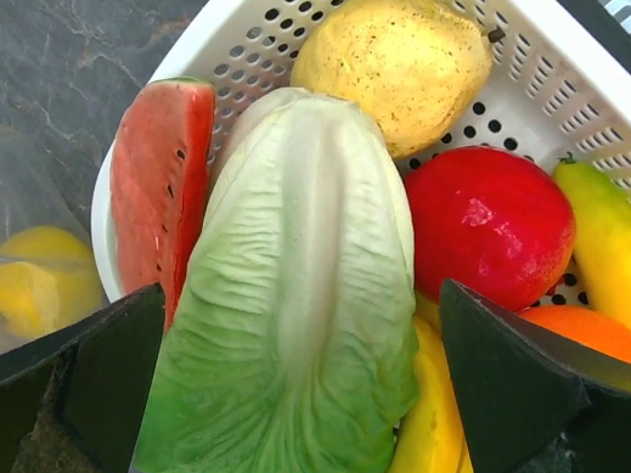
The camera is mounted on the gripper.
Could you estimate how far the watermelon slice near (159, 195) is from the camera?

0.201 m

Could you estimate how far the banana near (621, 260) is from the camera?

0.200 m

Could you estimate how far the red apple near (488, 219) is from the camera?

0.186 m

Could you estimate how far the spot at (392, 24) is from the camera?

0.182 m

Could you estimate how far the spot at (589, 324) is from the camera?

0.177 m

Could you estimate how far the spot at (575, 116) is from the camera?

0.187 m

